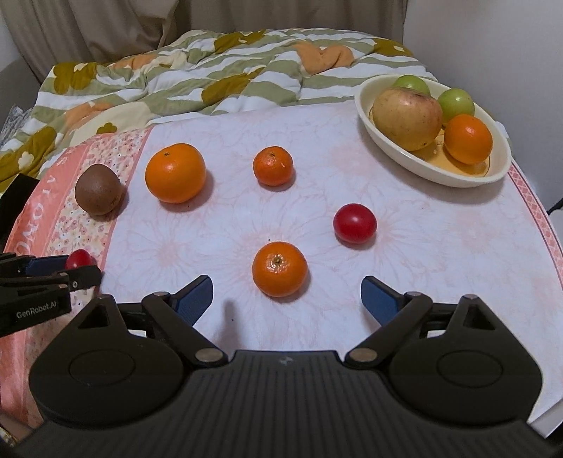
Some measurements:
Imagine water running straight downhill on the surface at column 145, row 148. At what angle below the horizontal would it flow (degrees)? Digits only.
0
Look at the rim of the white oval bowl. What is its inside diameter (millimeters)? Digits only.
187
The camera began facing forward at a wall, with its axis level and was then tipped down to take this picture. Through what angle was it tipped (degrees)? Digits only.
59
